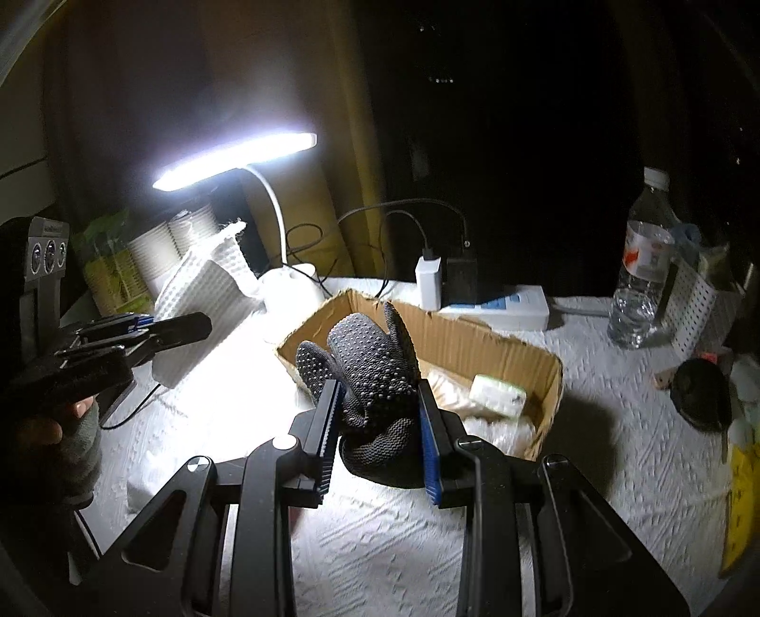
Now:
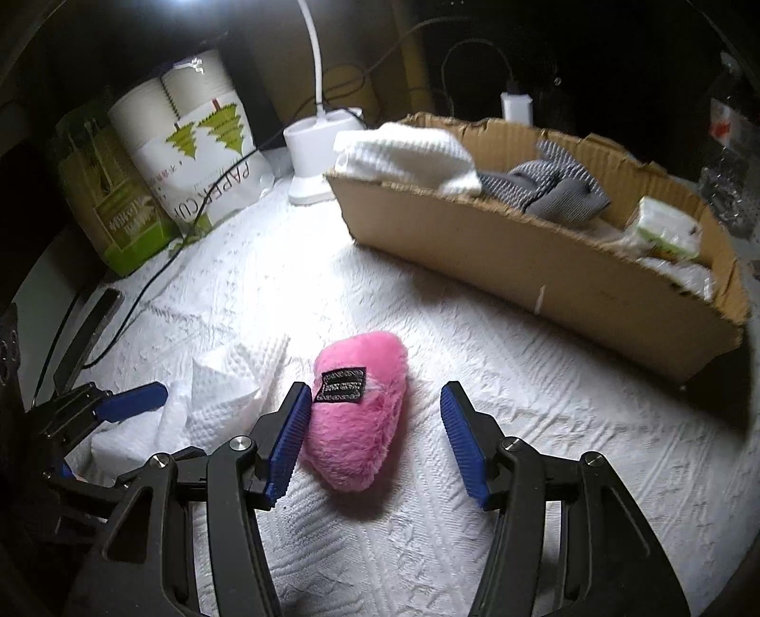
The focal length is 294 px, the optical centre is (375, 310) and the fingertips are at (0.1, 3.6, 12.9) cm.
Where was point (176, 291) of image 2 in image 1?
[179, 393]
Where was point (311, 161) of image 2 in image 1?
[277, 307]
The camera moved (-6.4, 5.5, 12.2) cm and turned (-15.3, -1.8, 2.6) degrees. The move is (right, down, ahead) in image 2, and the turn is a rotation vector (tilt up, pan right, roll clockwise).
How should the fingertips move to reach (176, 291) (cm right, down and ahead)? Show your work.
In image 1: (179, 393)
Lens distortion: too large to triangulate
Estimated depth ≈ 24.5 cm
Right of the camera ≈ -20.0 cm
Down from the camera ≈ -1.9 cm
From the fingertips = (right, down, depth) - fingertips = (-20.0, -1.9, 24.5) - (0.1, 3.6, 12.9) = (-20.1, -5.5, 11.6) cm
If I closed now, would that point be between the fingertips? no
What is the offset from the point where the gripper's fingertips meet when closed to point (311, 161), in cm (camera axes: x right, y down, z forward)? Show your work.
In image 1: (277, 307)
Lens distortion: too large to triangulate
Estimated depth ≈ 28.9 cm
Right of the camera ≈ -7.1 cm
Down from the camera ≈ -16.4 cm
From the fingertips = (right, down, depth) - fingertips = (-7.1, -16.4, 28.9) - (0.1, 3.6, 12.9) = (-7.2, -20.0, 16.0) cm
If I closed now, would that point be between the fingertips? no
